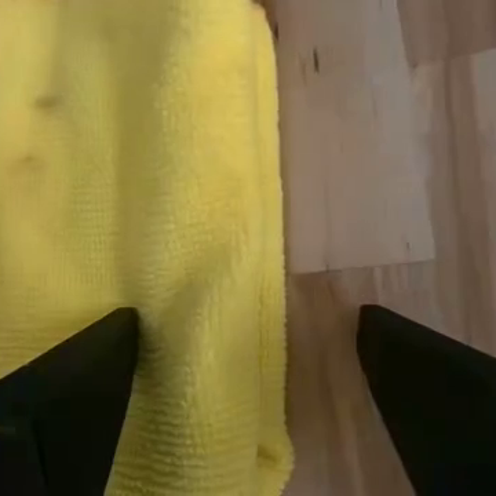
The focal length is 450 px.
What side-to-side motion aligns the claw with the yellow microfiber towel at (94, 194)?

0.042 meters left

How far in the gripper's pointing direction does the yellow microfiber towel at (94, 194) lie beyond the fingertips?

0.024 meters

What is the vertical displacement of the yellow microfiber towel at (94, 194) from the gripper axis in the gripper frame?

0.027 meters up

